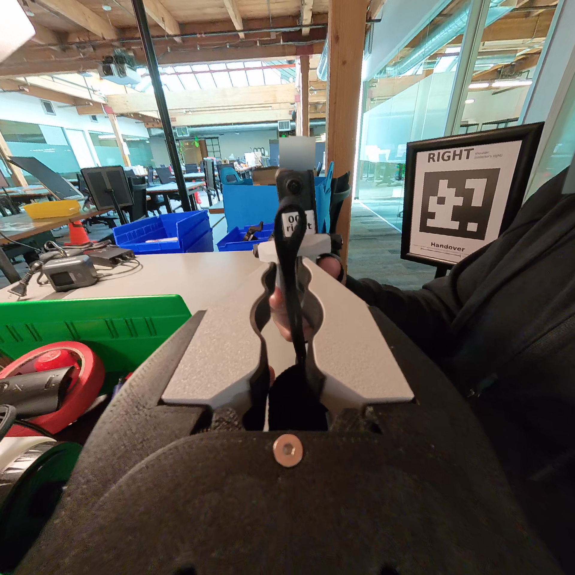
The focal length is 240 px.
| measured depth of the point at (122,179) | 180.7 centimetres |
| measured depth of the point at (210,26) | 426.6 centimetres |
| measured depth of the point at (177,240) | 74.3 centimetres |
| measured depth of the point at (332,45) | 130.9 centimetres |
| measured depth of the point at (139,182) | 233.1 centimetres |
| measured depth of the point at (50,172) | 227.7 centimetres |
